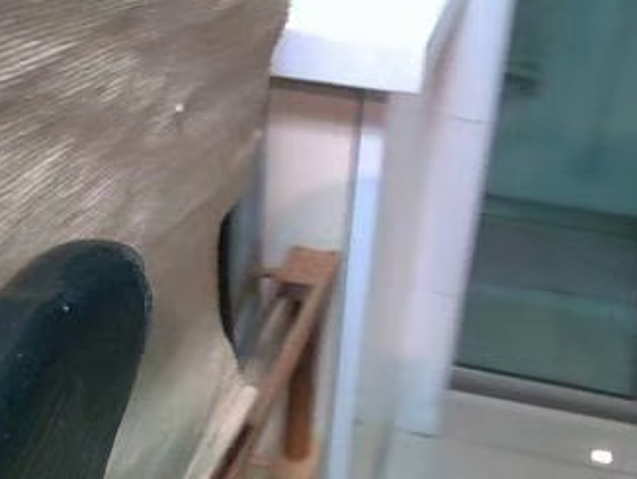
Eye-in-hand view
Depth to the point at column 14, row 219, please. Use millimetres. Somewhere near 169 millimetres.
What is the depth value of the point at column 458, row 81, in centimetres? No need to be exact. It's about 100 centimetres away.
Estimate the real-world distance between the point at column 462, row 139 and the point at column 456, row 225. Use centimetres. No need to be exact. Estimated: 12 centimetres.
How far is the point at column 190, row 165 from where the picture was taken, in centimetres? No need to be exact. The point at column 190, row 165 sits about 26 centimetres away.
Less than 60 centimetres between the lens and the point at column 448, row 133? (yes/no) No.
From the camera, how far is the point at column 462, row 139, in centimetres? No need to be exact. Close to 103 centimetres.
